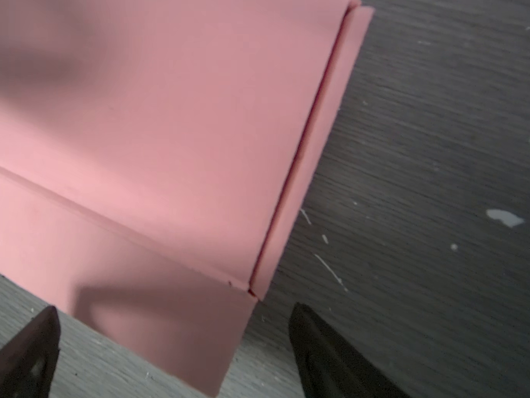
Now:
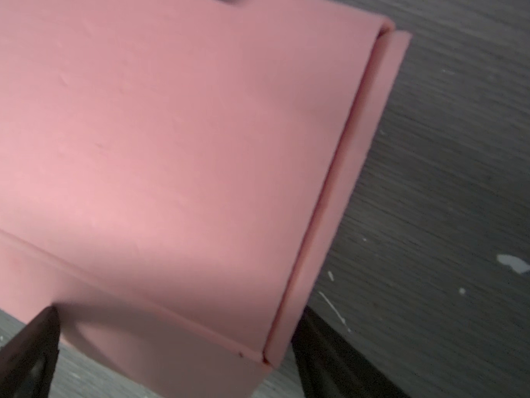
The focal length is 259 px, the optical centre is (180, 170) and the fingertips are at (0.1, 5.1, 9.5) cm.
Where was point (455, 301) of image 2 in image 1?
[448, 256]
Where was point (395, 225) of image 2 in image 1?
[384, 188]
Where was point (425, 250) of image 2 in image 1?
[414, 210]
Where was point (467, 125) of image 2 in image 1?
[447, 90]
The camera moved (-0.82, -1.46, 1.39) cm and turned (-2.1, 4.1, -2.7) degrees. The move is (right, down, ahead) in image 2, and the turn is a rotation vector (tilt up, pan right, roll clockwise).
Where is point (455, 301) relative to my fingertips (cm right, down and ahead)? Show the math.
Match in image 1: (448, 256)
Lens distortion: small
With the camera's turn undone = (448, 256) rotated by (2.1, -4.1, 2.7) degrees = (406, 251)
Disparity in y = 251 - 301 = -50 px
Pixels from centre = 251 - 170 = 81 px
Depth = (focal length * move down - pixels from centre * move ahead) / disparity = (259 * (-1.46) - 81 * 1.39) / (-50) = (-378.14 - 112.59) / (-50) = -490.73 / (-50) = 9.8 cm
Right of the camera ~ 10.5 cm
Down from the camera ~ 4.6 cm
From the fingertips = (right, down, depth) - fingertips = (10.5, 4.6, 9.8) - (0.1, 5.1, 9.5) = (10.4, -0.5, 0.3) cm
Between the fingers? no
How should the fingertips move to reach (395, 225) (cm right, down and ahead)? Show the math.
Match in image 1: (384, 188)
Lens distortion: small
With the camera's turn undone = (384, 188) rotated by (2.1, -4.1, 2.7) degrees = (354, 186)
Disparity in x = 354 - 395 = -41 px
Pixels from centre = 354 - 180 = 174 px
Depth = (focal length * move right - pixels from centre * move ahead) / disparity = (259 * (-0.82) - 174 * 1.39) / (-41) = (-212.38 - 241.86) / (-41) = -454.24 / (-41) = 11.1 cm
Right of the camera ~ 9.3 cm
Down from the camera ~ 2.2 cm
From the fingertips = (right, down, depth) - fingertips = (9.3, 2.2, 11.1) - (0.1, 5.1, 9.5) = (9.2, -2.9, 1.6) cm
Between the fingers? no
